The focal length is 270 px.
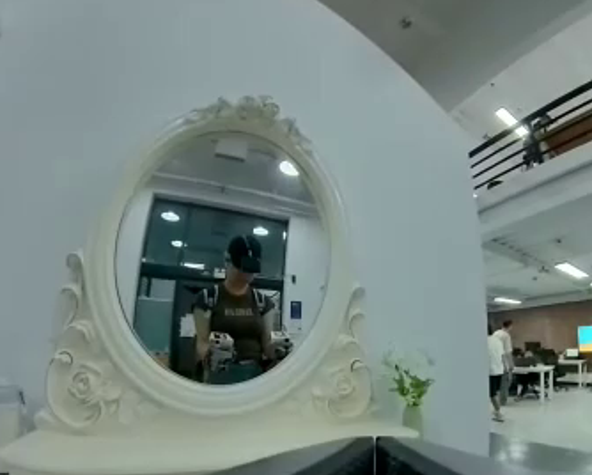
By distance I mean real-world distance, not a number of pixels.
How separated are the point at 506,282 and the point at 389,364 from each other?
4.838 meters

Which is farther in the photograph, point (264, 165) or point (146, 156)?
point (264, 165)

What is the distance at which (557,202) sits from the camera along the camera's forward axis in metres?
1.877

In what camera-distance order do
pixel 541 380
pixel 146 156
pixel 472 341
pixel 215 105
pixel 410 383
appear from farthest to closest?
1. pixel 541 380
2. pixel 472 341
3. pixel 215 105
4. pixel 146 156
5. pixel 410 383

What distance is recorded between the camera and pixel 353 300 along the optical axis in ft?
1.927

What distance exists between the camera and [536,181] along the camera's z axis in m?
2.112

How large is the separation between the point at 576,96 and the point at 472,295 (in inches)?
131.47

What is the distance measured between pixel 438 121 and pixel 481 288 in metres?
0.767

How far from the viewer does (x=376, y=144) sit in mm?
830

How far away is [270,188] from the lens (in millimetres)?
675

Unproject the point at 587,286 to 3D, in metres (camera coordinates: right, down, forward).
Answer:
(5.812, 0.636, 3.305)

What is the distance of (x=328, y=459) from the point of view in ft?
0.231

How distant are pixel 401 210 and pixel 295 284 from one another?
40.8 centimetres

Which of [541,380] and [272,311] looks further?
[541,380]

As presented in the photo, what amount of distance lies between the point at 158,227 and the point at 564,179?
3184 mm

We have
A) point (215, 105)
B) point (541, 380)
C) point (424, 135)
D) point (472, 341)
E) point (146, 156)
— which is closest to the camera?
point (146, 156)

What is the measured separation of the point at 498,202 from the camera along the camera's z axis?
2.578 meters

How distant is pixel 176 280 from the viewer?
54.4cm

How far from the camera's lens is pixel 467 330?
0.714 m

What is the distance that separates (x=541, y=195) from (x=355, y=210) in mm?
2750

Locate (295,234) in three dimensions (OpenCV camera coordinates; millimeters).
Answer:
(-3, -7, 653)

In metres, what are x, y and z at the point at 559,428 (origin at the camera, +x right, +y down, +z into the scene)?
(3.056, 2.162, 1.595)

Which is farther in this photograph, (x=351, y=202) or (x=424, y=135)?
(x=424, y=135)
